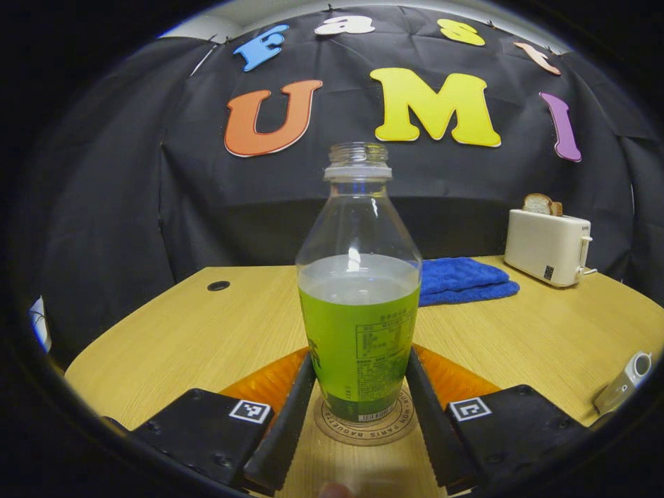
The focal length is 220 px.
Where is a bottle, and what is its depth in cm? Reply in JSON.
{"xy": [359, 256], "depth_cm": 9.3}
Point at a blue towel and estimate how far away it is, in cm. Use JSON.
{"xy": [459, 281], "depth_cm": 33.1}
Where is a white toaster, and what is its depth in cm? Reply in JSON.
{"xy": [547, 242], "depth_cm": 31.9}
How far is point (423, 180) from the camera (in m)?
0.451
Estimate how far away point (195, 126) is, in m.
0.450
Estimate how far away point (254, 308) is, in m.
0.329
